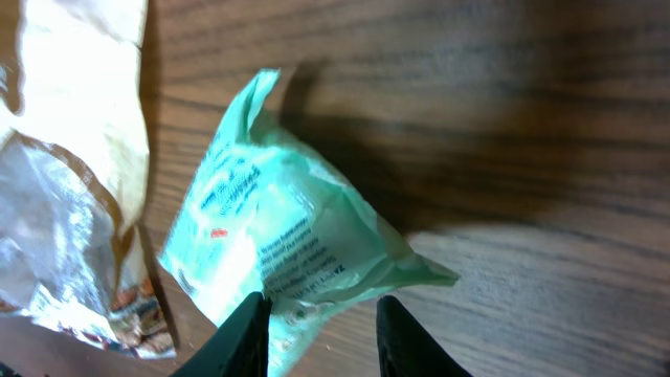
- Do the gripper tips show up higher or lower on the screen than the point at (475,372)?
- higher
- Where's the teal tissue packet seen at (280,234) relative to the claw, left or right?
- left
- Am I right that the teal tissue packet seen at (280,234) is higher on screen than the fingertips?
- yes
